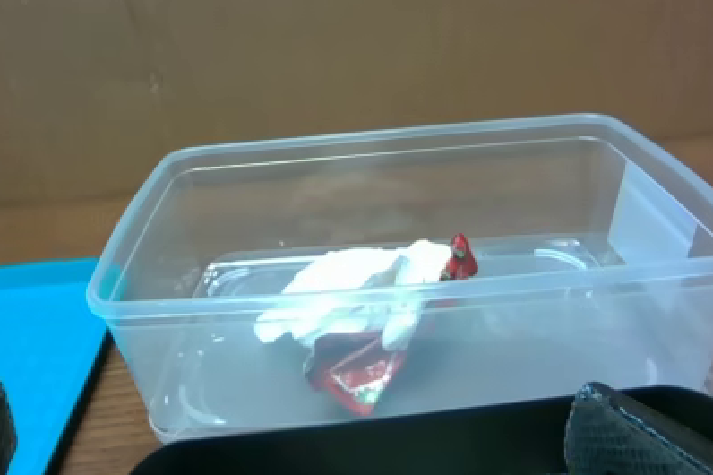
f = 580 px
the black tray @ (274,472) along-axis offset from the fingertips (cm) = 12.5
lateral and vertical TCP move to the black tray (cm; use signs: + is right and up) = -0.6, -16.1
